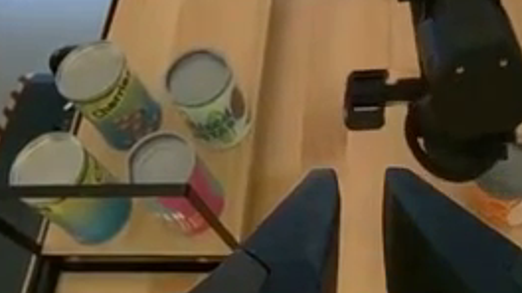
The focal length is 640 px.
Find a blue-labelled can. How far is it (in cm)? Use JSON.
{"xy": [95, 78], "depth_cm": 59.7}
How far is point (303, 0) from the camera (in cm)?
78.7
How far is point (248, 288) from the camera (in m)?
0.064
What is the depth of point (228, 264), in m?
0.070
